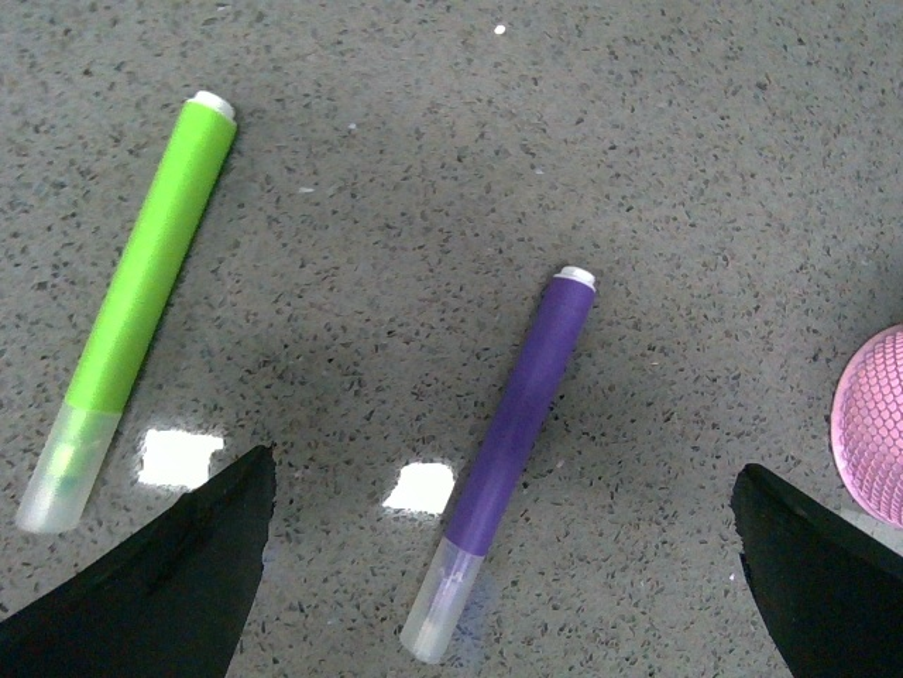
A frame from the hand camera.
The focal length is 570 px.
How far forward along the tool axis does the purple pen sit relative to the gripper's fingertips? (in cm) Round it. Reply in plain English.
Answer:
6 cm along the approach axis.
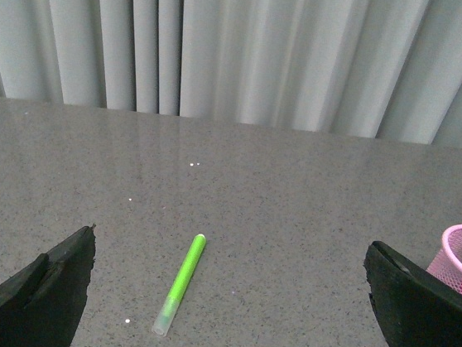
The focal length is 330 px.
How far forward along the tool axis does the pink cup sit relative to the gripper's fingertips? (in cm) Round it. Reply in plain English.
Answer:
14 cm along the approach axis.
